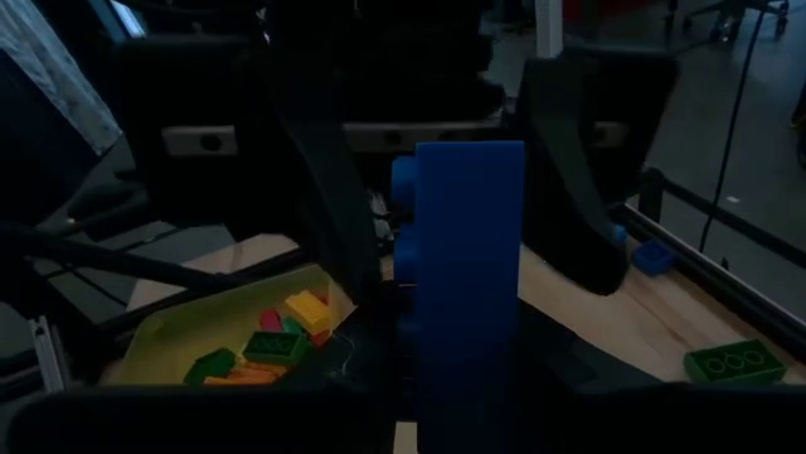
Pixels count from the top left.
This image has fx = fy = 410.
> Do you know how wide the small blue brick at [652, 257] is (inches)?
1.5 in.
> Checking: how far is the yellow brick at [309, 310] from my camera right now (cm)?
48.3 cm.
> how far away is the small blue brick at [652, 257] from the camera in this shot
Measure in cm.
46.3 cm.
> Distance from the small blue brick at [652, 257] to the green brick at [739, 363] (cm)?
14.1 cm.
